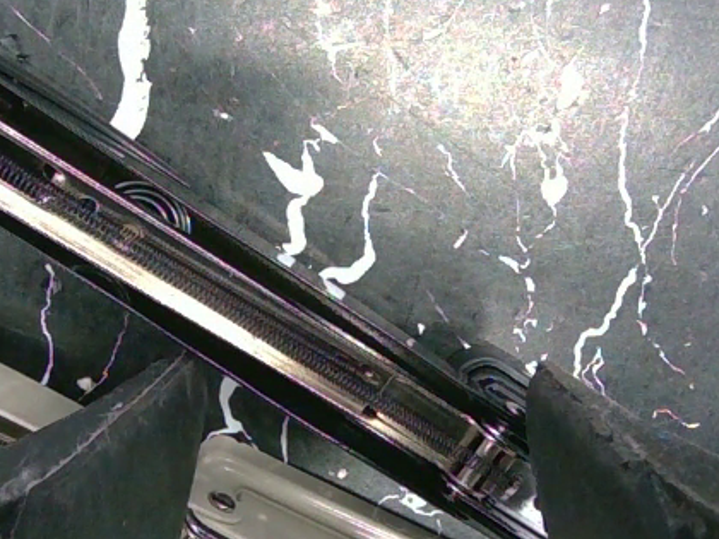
Input: Please verify whether the lens is less than 8 cm from the spot at pixel (218,195).
Output: No.
Input: How far does the camera sit from the spot at pixel (461,349)? No need to be exact.
Output: Approximately 17 cm.
Input: Pick the nearer of the spot at pixel (678,517) and the spot at pixel (528,122).
Output: The spot at pixel (678,517).
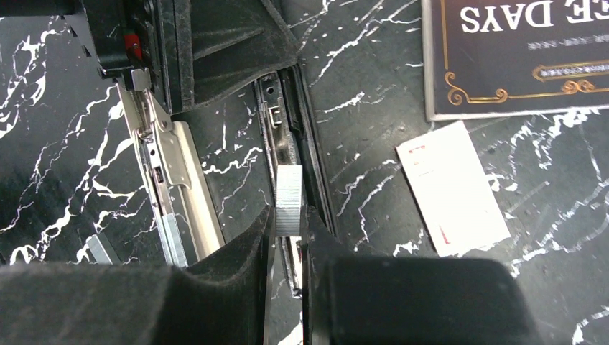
Input: Please verify whether the lens is less than 16 cm from the spot at pixel (53,212).
Output: No.
Input: How far does the camera sit from the spot at pixel (87,32)? No need to be exact.
Output: Approximately 11 cm.
Input: Pick the nearer of the spot at pixel (84,141) and the spot at pixel (559,279).
Output: The spot at pixel (559,279).
